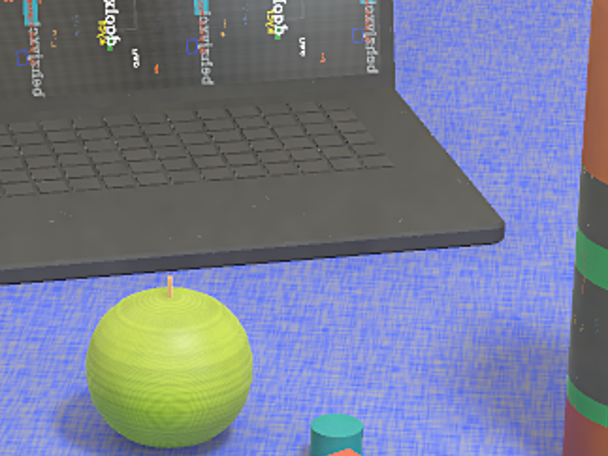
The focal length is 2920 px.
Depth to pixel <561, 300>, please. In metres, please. approx. 1.54 m
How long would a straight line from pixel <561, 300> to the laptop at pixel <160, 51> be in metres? approx. 0.35 m
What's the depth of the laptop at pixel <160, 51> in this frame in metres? approx. 1.77 m
